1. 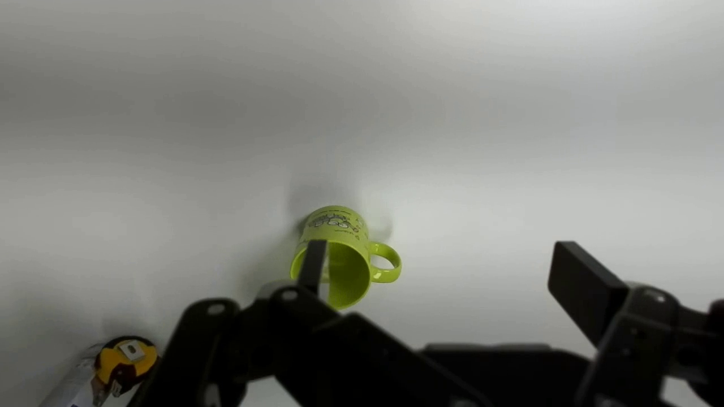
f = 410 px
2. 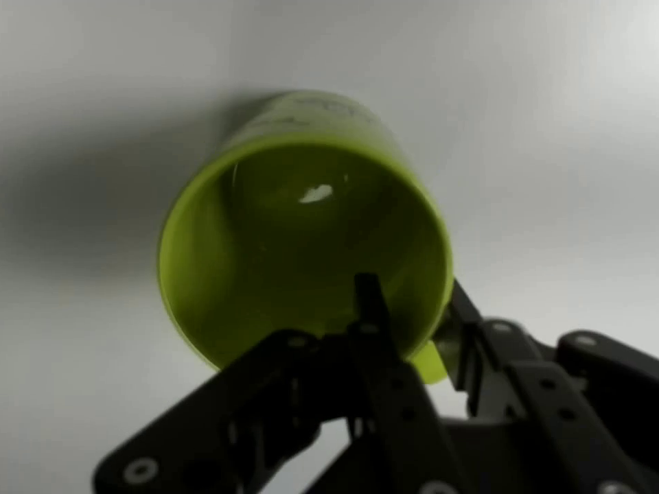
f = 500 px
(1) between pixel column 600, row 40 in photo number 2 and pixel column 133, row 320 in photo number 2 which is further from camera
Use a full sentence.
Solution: Of pixel column 600, row 40 in photo number 2 and pixel column 133, row 320 in photo number 2, the one sitting further away is pixel column 133, row 320 in photo number 2.
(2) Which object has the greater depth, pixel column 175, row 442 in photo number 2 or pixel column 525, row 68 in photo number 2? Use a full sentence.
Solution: Between pixel column 175, row 442 in photo number 2 and pixel column 525, row 68 in photo number 2, the greater distance from the camera belongs to pixel column 525, row 68 in photo number 2.
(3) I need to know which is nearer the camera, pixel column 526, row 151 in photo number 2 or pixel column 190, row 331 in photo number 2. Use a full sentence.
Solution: In the comparison between pixel column 526, row 151 in photo number 2 and pixel column 190, row 331 in photo number 2, the closer to the camera is pixel column 190, row 331 in photo number 2.
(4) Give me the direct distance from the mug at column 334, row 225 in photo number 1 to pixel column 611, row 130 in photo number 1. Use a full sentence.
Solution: Measured point to point, the mug at column 334, row 225 in photo number 1 and pixel column 611, row 130 in photo number 1 are 13.1 inches apart.
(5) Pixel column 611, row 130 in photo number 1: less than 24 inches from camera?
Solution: yes
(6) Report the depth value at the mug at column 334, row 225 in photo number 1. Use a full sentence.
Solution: The mug at column 334, row 225 in photo number 1 has a depth from the camera of 17.5 inches.
